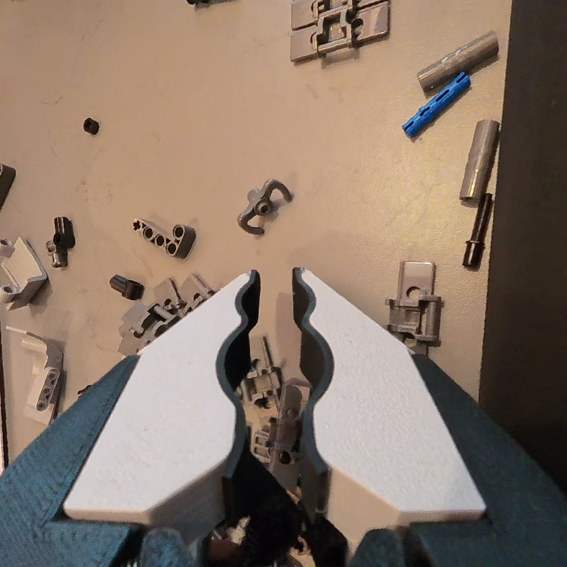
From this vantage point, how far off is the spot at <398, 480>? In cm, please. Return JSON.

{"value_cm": 6.5}

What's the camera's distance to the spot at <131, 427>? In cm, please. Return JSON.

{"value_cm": 7.4}

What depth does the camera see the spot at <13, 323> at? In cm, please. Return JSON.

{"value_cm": 24.8}

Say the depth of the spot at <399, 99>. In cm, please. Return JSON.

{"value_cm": 15.4}

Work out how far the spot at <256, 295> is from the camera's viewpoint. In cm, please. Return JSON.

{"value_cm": 12.8}

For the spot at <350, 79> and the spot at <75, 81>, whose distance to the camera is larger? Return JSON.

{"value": "spot at <75, 81>"}

